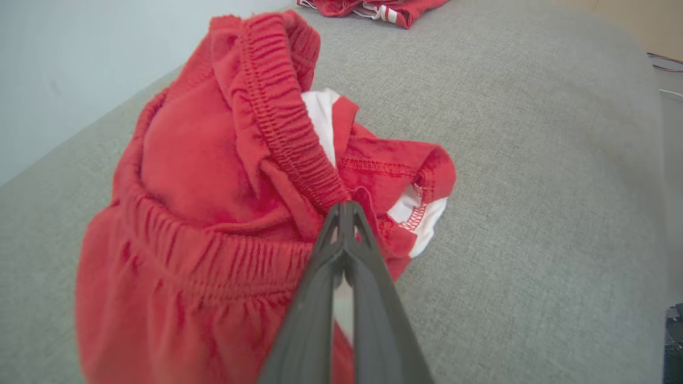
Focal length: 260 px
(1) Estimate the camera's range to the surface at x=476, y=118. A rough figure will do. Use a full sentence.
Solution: The surface at x=476, y=118 lies at roughly 193 millimeters from the camera.
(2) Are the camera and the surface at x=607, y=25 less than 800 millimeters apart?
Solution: yes
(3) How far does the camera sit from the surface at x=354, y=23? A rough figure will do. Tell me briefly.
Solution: The depth of the surface at x=354, y=23 is 286 millimeters.
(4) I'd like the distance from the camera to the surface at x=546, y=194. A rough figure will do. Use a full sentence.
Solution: The z-distance from the camera to the surface at x=546, y=194 is 160 millimeters.
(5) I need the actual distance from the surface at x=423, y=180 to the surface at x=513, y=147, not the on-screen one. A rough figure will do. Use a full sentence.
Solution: The vector from the surface at x=423, y=180 to the surface at x=513, y=147 has a length of 88 millimeters.
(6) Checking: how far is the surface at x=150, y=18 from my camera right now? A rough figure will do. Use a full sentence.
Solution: Seen from the camera, the surface at x=150, y=18 lies at a depth of 371 millimeters.
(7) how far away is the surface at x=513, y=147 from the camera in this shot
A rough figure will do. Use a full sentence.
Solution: From the viewpoint of this photo, the surface at x=513, y=147 is 179 millimeters away.
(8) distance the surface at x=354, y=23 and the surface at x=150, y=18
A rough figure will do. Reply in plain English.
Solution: Straight-line distance, the surface at x=354, y=23 to the surface at x=150, y=18: 323 millimeters.
